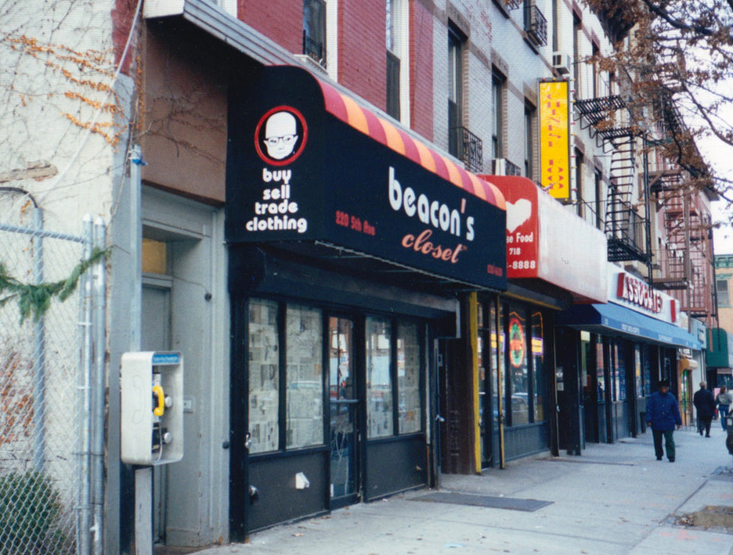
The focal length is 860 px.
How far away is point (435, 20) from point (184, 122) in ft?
22.8

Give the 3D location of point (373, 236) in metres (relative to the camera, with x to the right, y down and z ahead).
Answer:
(0.08, -0.41, 8.68)

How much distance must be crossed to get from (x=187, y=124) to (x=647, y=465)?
12.6 meters

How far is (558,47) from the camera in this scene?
2081cm

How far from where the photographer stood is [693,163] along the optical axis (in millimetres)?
17730

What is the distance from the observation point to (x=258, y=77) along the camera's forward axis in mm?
8167

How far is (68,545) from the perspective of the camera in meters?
6.36

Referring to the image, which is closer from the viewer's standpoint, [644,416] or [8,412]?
[8,412]

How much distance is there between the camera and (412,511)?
10.2m

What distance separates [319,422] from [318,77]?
12.5 feet

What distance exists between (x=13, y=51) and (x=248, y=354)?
3.38 meters

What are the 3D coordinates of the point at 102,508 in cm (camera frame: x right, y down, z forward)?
(-195, 171, 639)

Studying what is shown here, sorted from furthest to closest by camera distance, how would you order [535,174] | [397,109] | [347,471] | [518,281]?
[535,174] → [518,281] → [397,109] → [347,471]

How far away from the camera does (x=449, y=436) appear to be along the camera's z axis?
47.3ft

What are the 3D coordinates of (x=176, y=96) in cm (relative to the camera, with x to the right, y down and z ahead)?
(-166, -158, 757)

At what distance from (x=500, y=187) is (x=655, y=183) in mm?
19090

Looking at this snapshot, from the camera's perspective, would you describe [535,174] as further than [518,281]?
Yes

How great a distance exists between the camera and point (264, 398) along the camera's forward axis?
8796 millimetres

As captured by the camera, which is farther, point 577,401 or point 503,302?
point 577,401

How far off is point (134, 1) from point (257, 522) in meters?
4.90

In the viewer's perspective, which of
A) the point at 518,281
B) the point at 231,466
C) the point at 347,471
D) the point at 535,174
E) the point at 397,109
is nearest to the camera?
the point at 231,466

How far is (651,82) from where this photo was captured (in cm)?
1542

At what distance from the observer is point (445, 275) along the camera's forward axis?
10.6m
